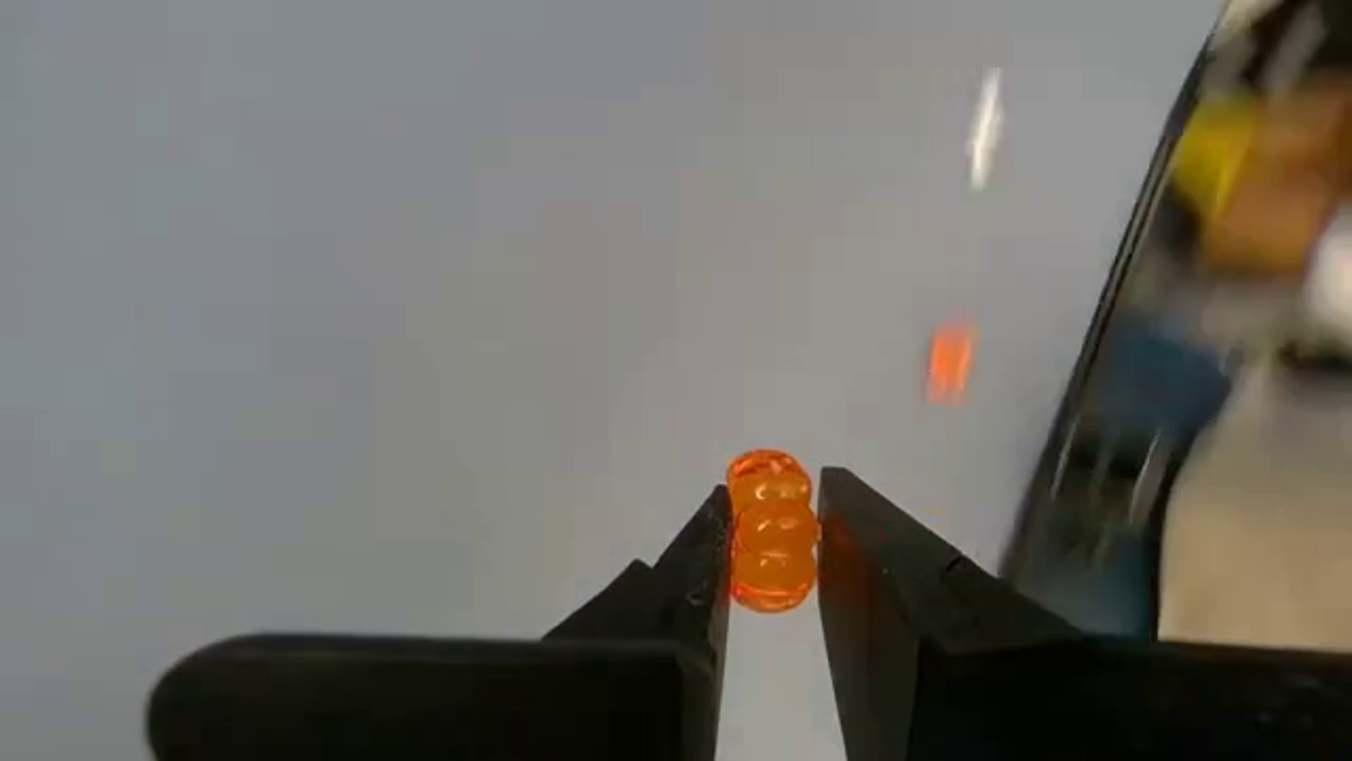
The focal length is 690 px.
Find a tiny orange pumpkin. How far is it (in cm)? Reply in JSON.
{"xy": [770, 493], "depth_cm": 9.7}
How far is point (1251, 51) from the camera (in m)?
0.446
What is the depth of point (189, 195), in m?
0.171
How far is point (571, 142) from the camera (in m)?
0.226
